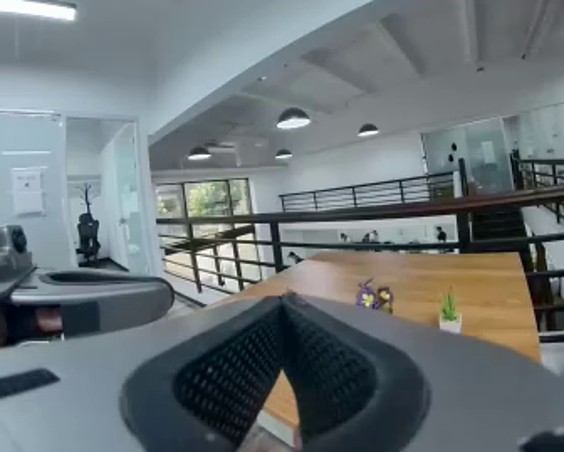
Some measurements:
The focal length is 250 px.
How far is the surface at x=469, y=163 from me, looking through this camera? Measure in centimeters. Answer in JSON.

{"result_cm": 475.1}

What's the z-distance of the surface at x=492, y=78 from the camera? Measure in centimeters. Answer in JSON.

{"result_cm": 364.8}

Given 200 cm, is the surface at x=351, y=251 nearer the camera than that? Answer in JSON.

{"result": true}

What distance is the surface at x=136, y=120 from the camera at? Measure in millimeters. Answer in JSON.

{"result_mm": 2676}

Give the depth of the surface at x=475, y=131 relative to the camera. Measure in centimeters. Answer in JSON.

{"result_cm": 448.7}

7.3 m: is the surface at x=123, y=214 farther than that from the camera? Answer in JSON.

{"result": false}

